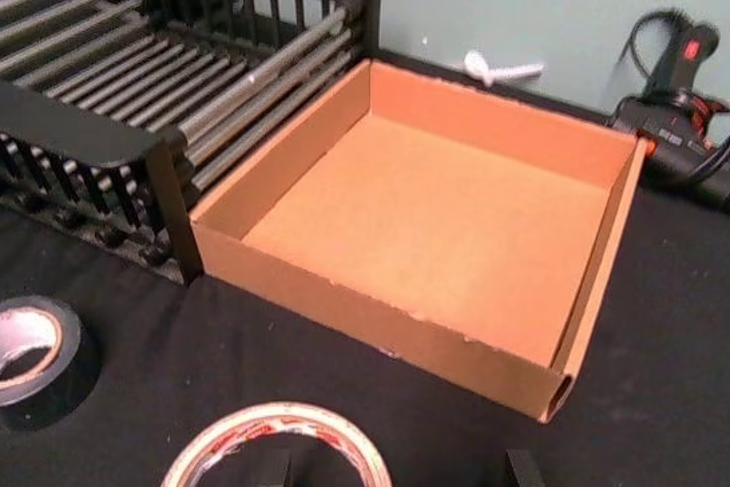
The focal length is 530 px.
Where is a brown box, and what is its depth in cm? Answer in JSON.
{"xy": [435, 218], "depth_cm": 33.1}
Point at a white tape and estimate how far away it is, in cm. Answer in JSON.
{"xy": [268, 419], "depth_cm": 23.1}
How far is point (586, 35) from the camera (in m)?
0.405
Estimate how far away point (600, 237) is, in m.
0.305
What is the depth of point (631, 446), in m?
0.238
